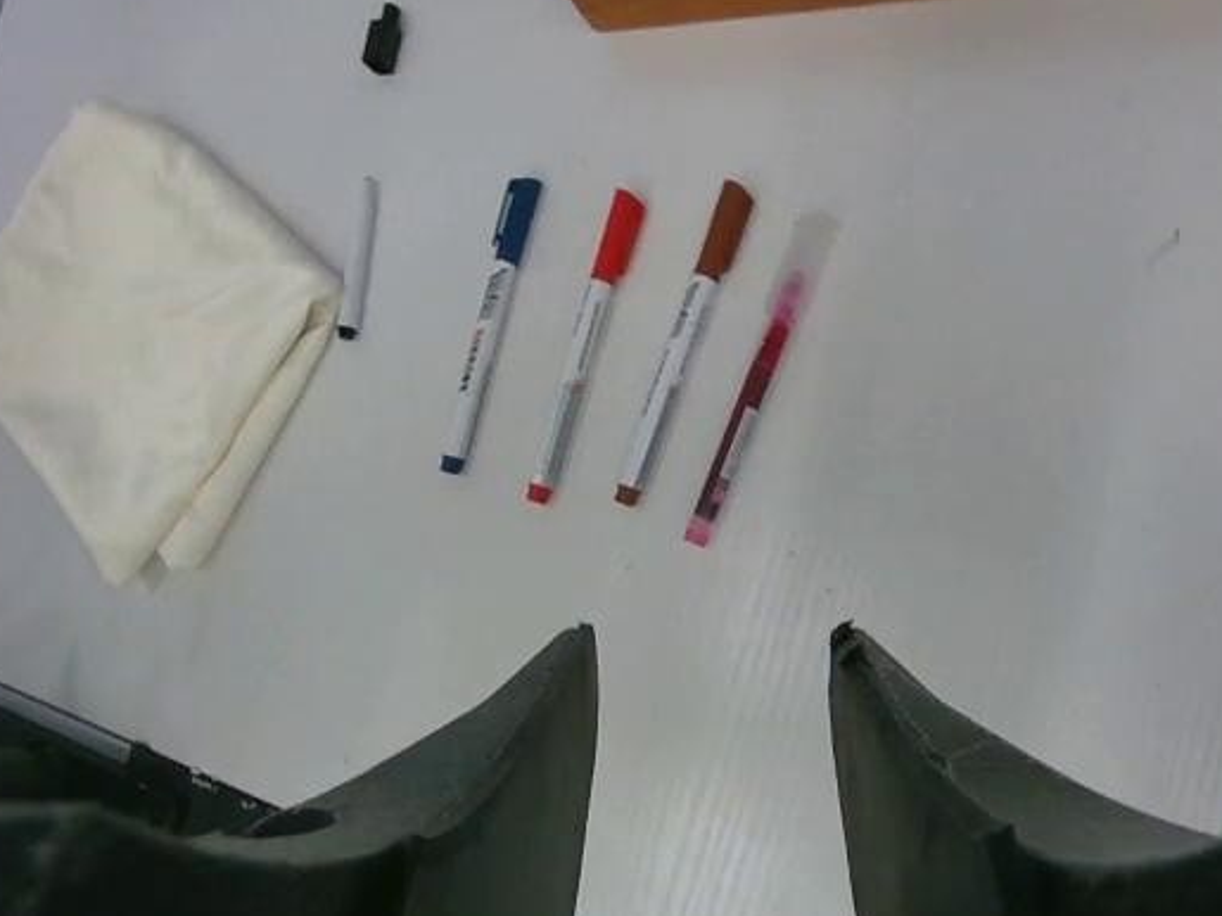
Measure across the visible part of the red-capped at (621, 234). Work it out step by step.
Actual span ~ 3.8 cm
Opposite edges: (607, 280), (633, 196)
Apparent span = sqrt((633 - 607)**2 + (280 - 196)**2) = 88 px
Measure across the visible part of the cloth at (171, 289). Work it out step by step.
Actual span ~ 19.0 cm
Opposite edges: (43, 479), (241, 187)
Apparent span = sqrt((241 - 43)**2 + (479 - 187)**2) = 353 px
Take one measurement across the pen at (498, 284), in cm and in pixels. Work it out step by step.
Actual span ~ 13.9 cm
Opposite edges: (447, 473), (527, 178)
Apparent span = sqrt((527 - 447)**2 + (473 - 178)**2) = 306 px
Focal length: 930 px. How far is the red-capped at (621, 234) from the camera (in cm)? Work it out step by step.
Depth = focal length * actual span / apparent span = 930 * 3.8 / 88 = 40.2 cm
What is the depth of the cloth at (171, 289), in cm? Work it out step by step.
Depth = focal length * actual span / apparent span = 930 * 19.0 / 353 = 50.1 cm
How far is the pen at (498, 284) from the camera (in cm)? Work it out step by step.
Depth = focal length * actual span / apparent span = 930 * 13.9 / 306 = 42.2 cm
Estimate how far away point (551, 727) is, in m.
0.105
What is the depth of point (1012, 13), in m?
0.357
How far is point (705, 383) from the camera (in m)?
0.382
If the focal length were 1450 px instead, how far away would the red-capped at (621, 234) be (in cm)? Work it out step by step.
Depth = focal length * actual span / apparent span = 1450 * 3.8 / 88 = 62.6 cm
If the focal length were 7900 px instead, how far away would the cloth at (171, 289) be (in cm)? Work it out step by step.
Depth = focal length * actual span / apparent span = 7900 * 19.0 / 353 = 425.2 cm
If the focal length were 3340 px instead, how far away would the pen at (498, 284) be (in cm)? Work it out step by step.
Depth = focal length * actual span / apparent span = 3340 * 13.9 / 306 = 151.7 cm
